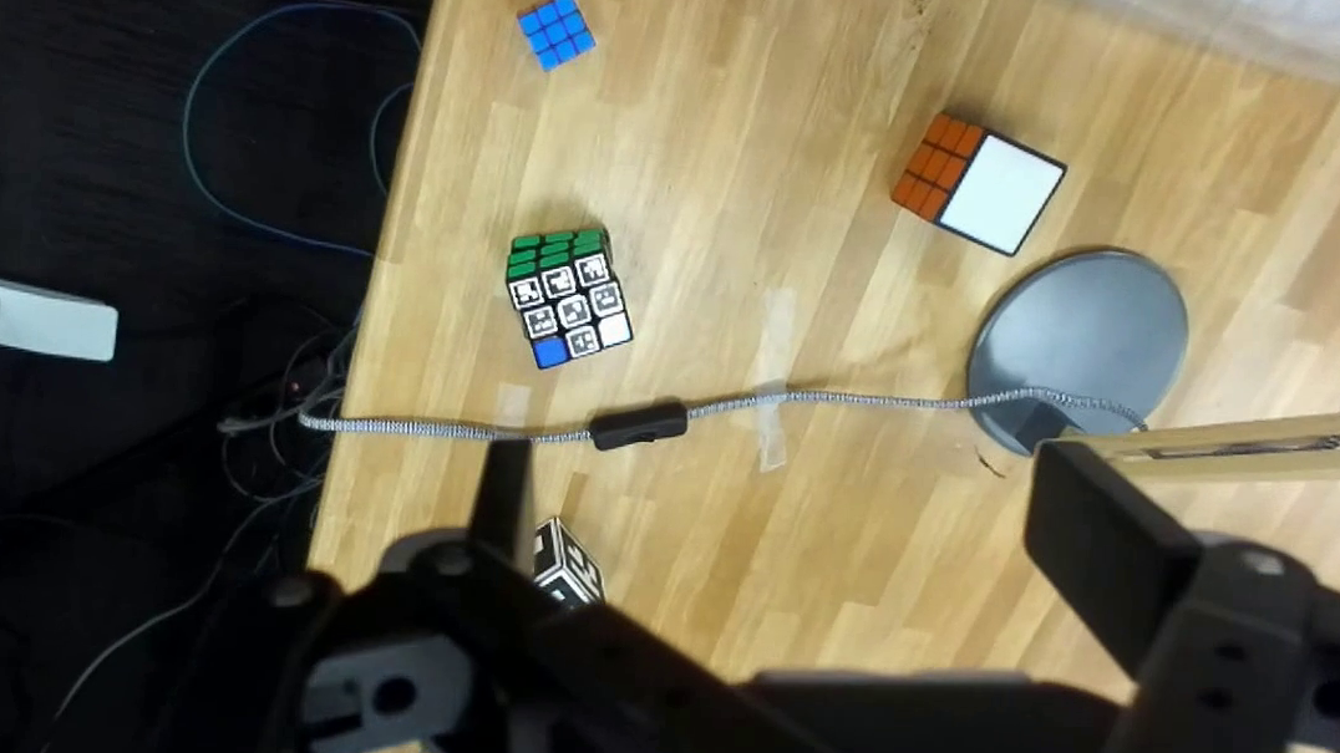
Width-wise, the small cube at 978,186 comes in at 54 millimeters.
The longest measurement of the small cube at 978,186 is around 76 millimeters.
Relative to the camera, the small cube at 978,186 sits at a depth of 484 millimeters.
